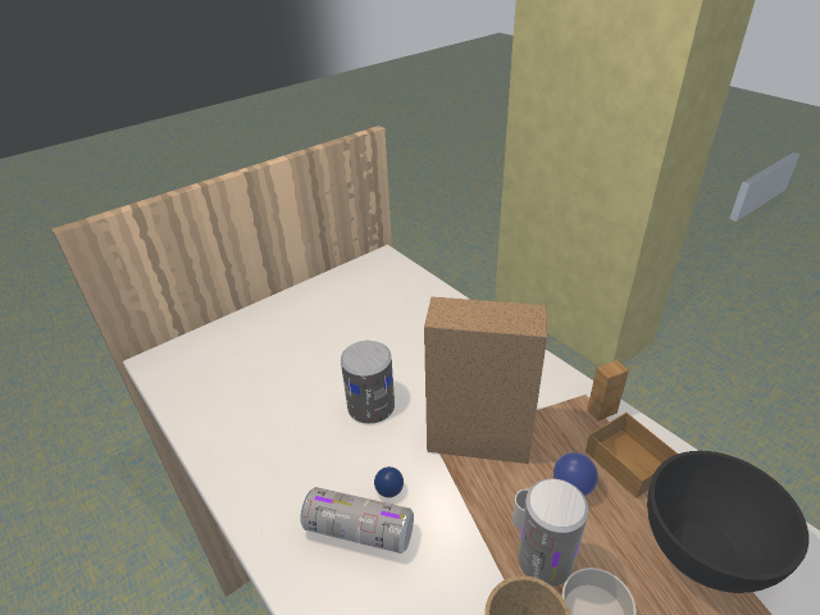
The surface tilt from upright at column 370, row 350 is 90 degrees.
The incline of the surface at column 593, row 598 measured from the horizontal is 0 degrees.
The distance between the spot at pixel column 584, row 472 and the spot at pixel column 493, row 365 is 7 inches.
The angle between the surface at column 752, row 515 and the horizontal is 61 degrees.
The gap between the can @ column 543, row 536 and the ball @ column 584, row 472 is 2 inches.
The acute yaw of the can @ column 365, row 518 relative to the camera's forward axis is 73 degrees.
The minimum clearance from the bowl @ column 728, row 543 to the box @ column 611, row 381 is 5 inches.
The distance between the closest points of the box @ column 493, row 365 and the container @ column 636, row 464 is 3 inches.
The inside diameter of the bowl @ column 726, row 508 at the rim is 6 inches.
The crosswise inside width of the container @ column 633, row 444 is 3 inches.
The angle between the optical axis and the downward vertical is 52 degrees.
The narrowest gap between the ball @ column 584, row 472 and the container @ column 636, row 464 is 1 inch.
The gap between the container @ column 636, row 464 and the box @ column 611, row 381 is 1 inch.
